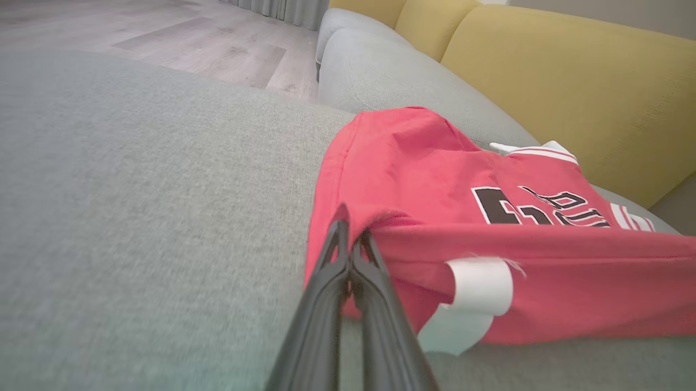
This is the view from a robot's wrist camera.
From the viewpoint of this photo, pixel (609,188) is 62.8 centimeters away.
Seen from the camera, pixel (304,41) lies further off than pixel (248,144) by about 225.6 centimeters.
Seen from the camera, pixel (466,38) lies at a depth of 126.1 centimeters.
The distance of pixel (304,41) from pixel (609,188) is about 259.8 centimeters.
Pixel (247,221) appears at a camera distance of 14.9 centimeters.
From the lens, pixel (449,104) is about 61.8 centimeters away.
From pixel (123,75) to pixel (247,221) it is 23.4 centimeters.
